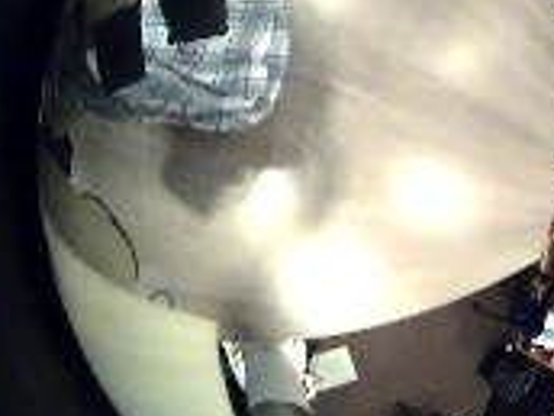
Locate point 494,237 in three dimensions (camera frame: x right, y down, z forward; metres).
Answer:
(0.345, 0.072, 0.307)

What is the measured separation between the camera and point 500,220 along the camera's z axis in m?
0.298

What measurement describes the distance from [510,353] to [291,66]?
248.8 centimetres

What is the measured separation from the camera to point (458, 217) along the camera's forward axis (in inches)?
11.70

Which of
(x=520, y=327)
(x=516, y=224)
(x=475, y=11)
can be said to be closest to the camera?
(x=475, y=11)

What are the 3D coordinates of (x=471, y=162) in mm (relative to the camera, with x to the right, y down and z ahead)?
(269, -60, 274)

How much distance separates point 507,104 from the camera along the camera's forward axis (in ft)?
0.798

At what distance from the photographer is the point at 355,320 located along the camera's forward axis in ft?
1.109

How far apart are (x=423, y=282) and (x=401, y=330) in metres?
1.206

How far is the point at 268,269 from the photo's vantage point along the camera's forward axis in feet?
1.047

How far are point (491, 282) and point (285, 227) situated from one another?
372 mm

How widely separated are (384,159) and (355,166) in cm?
3.7

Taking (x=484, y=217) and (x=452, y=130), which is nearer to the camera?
(x=452, y=130)

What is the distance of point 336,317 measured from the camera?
1.104ft

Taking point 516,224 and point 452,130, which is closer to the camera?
point 452,130

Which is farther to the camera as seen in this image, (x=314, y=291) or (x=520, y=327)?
(x=520, y=327)

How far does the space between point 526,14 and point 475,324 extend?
6.196 ft

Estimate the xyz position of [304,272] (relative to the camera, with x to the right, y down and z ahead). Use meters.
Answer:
(0.028, 0.076, 0.319)

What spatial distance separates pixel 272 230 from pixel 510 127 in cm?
39.8

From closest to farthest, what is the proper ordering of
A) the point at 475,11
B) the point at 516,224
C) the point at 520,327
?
the point at 475,11
the point at 516,224
the point at 520,327

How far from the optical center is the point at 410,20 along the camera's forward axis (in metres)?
0.232

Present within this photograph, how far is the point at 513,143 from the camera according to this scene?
26.0 centimetres

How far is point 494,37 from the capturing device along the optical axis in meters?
0.216
